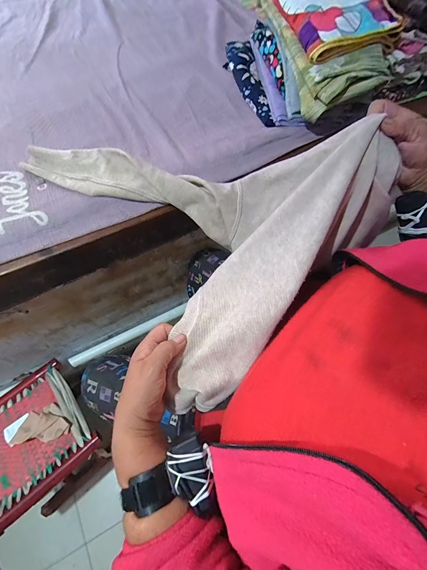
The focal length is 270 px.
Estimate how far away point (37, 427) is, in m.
0.641
